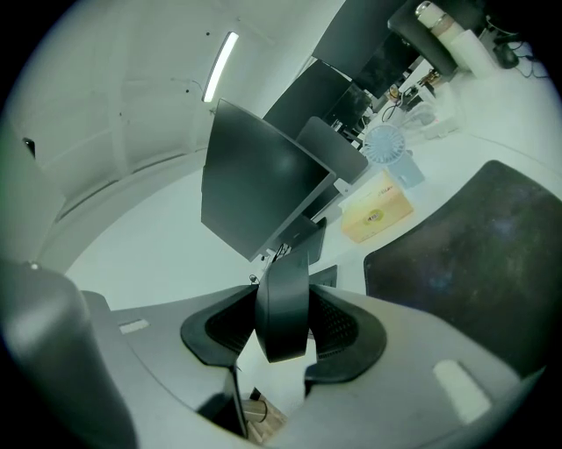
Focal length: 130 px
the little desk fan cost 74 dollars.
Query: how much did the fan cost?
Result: the fan cost 74 dollars.
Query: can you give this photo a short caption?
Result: a gripper's view of a white desk with dark monitors, a small blue fan and a yellow box.
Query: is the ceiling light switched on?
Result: yes, it's on
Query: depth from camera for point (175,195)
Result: Its depth is about 1.728 m.
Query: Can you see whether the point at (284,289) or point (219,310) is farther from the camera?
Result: Looks like the point at (284,289).
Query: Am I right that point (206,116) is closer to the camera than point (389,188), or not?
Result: No.
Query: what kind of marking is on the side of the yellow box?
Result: a small round spot or logo
